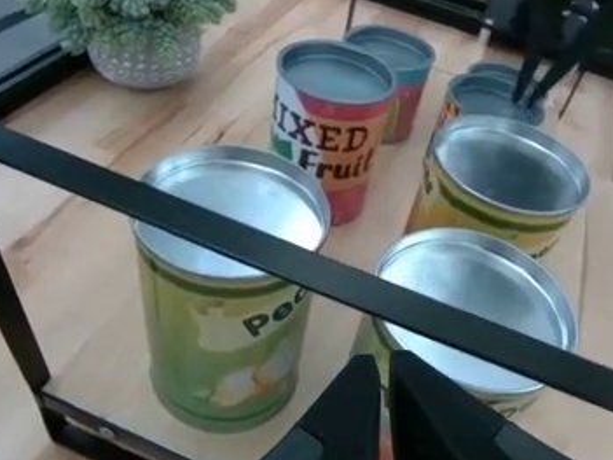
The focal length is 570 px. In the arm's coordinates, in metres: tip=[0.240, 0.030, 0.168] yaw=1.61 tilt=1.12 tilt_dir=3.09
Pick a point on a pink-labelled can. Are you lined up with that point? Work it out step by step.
Pink-labelled can: at (406, 53)
Where the gripper would land if it went straight down: below the picture
Offset right in the picture ≈ 0.057 m
Offset up in the picture ≈ 0.322 m
Picture right, in the arm's axes = (cos(yaw), sin(yaw)) = (cos(1.61), sin(1.61)) = (-0.039, 0.999)
Picture up, in the arm's axes = (-sin(yaw), cos(yaw)) = (-0.999, -0.039)
Move = offset right × picture right + offset up × picture up = 0.057 × (-0.039, 0.999) + 0.322 × (-0.999, -0.039) = (-0.324, 0.044) m
New position = tip + move = (0.240, 0.030) + (-0.324, 0.044) = (-0.084, 0.074) m
Distance to move = √((-0.324)² + 0.044²) = 0.327 m
Lined up (within 0.02 m)? 0.327 ≥ 0.02, so no
